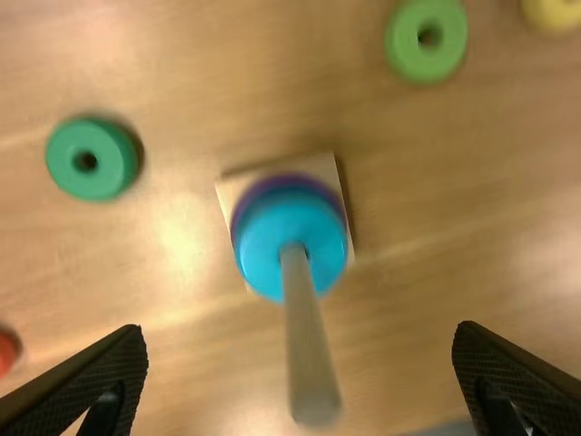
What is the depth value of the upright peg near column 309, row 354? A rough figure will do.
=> 107mm.
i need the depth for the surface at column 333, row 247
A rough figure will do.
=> 194mm.
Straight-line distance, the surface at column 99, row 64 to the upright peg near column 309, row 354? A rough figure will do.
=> 234mm.
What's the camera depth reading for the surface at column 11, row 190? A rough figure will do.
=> 254mm.
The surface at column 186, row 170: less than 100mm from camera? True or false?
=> False.
